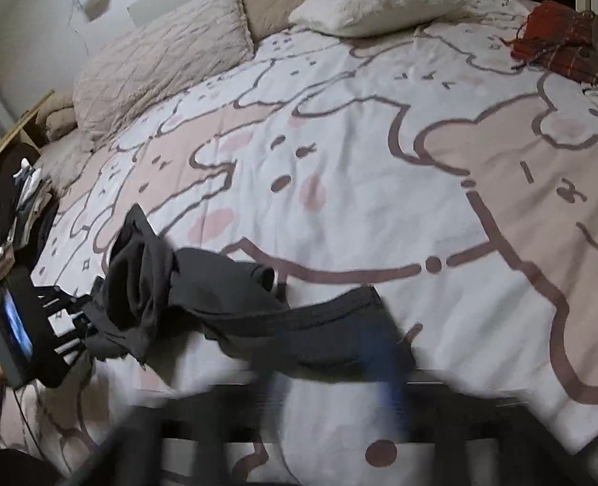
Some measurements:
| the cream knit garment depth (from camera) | not in this picture |
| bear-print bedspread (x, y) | (376, 168) |
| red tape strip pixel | not found |
